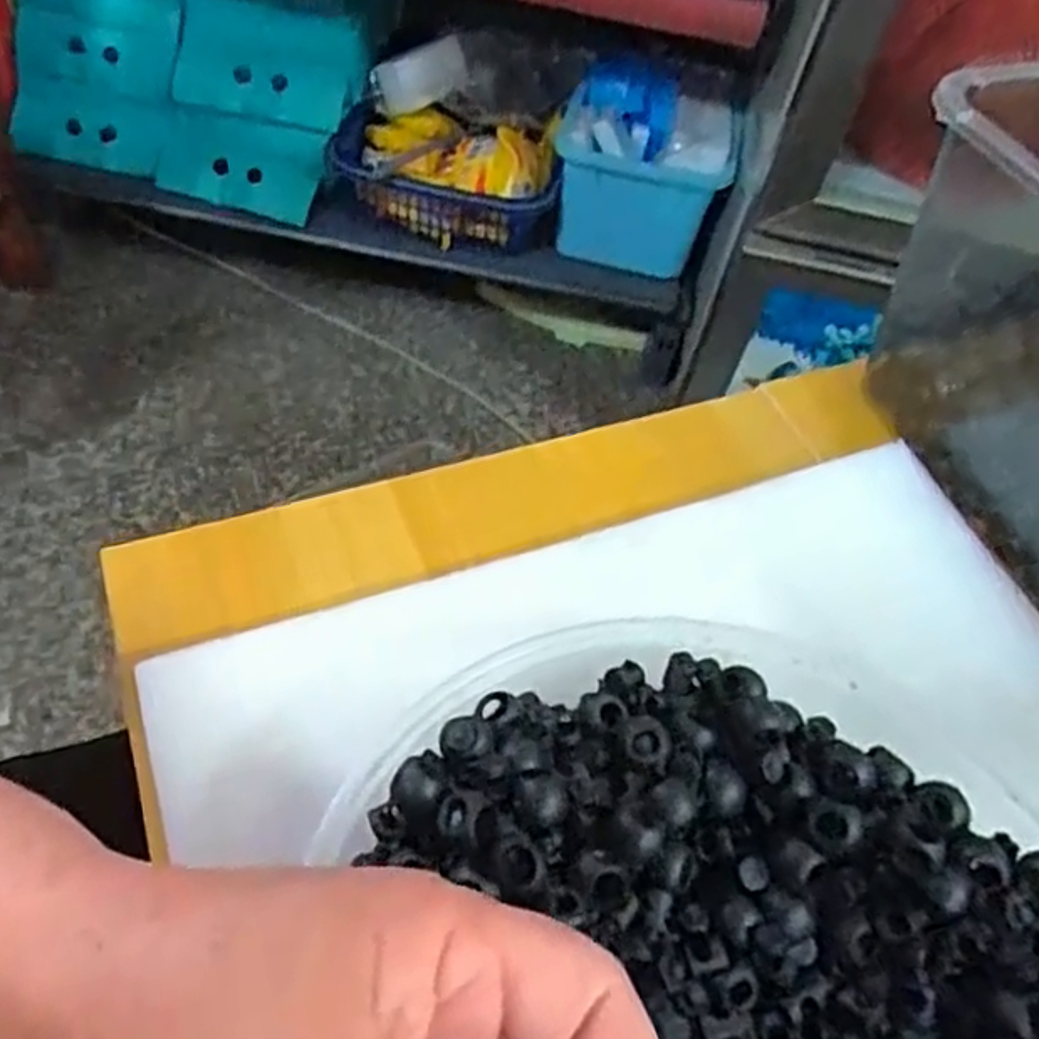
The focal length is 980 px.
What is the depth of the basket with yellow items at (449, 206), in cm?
118.4
